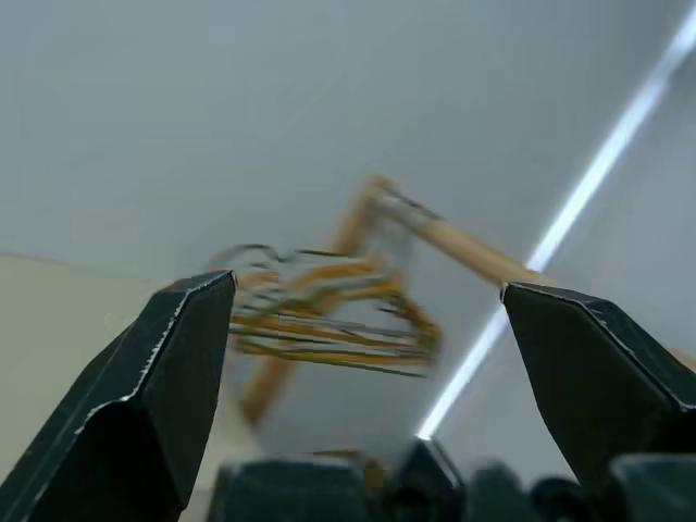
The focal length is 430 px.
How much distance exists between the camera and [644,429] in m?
0.063

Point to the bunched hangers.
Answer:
(327,315)

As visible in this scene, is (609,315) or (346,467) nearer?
(346,467)

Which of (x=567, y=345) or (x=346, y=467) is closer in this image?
(x=346, y=467)

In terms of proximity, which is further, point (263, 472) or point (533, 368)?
point (533, 368)

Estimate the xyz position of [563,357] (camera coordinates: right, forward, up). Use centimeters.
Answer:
(4.1, 7.9, -1.8)

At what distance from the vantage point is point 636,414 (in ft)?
0.210

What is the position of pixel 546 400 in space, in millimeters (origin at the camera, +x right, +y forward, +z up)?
(42, 87, -29)

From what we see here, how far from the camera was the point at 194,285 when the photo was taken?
8.3 centimetres

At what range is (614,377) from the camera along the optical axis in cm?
6.7

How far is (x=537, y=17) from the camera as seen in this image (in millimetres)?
818

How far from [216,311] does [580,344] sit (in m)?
0.071

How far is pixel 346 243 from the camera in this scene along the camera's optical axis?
53.0 centimetres

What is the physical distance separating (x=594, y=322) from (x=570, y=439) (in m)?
0.024

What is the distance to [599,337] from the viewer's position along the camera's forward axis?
7.1cm

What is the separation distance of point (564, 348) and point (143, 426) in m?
0.072

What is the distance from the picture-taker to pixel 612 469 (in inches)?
2.02
